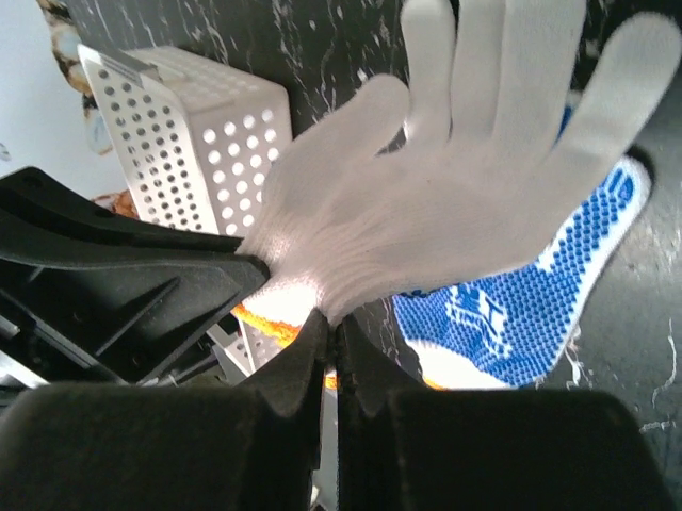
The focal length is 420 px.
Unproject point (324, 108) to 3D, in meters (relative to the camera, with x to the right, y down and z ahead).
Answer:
(-0.012, -0.103, 0.284)

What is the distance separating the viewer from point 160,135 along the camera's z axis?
441mm

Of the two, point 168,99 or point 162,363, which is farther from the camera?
point 168,99

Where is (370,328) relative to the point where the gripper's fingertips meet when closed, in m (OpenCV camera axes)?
(0.028, 0.041, 0.222)

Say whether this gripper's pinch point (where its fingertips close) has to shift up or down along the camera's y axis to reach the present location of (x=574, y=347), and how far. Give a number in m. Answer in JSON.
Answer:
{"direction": "down", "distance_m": 0.027}

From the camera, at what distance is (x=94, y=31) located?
1.849 ft

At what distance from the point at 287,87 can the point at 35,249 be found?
206 millimetres

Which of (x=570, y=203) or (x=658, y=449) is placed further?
(x=658, y=449)

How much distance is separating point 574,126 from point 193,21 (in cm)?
33.4

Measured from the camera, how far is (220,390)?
0.108 ft

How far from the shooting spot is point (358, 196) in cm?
16.6

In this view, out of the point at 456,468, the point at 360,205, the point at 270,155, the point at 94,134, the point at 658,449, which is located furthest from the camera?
the point at 94,134

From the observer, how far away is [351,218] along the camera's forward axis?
0.517 feet

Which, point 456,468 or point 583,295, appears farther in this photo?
point 583,295

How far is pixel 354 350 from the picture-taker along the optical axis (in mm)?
99

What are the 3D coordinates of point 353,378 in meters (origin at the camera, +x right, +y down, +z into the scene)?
(0.002, 0.023, 0.082)

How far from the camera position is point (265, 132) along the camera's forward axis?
30.1cm

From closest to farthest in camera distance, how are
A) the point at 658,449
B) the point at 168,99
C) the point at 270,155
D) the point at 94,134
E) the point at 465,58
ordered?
the point at 465,58
the point at 658,449
the point at 168,99
the point at 270,155
the point at 94,134

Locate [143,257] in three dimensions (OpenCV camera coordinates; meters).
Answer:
(-0.078, -0.001, 0.163)

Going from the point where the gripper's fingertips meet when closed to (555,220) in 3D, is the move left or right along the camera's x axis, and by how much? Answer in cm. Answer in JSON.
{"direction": "right", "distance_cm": 9.2}

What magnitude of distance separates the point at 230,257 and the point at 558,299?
0.161m

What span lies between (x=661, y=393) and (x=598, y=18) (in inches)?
6.63

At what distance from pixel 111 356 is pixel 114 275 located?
0.036 m

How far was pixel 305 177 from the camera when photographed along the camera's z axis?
16.4 cm

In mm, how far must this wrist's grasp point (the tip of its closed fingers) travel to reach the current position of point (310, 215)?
40

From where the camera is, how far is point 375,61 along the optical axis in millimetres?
233

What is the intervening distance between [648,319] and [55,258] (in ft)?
0.815
